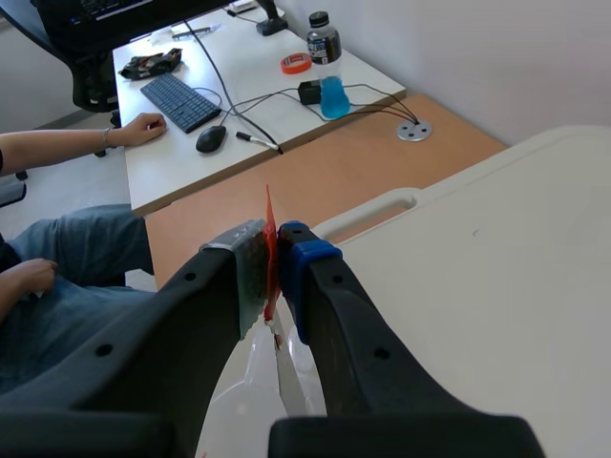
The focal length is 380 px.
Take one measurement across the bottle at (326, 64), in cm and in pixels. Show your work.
Actual span ~ 5.8 cm
Opposite edges: (314, 67), (340, 62)
Span in the image = sqrt((340 - 314)**2 + (67 - 62)**2) = 26 px
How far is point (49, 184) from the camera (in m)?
2.449
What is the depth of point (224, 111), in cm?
101.1
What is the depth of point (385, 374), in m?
0.061
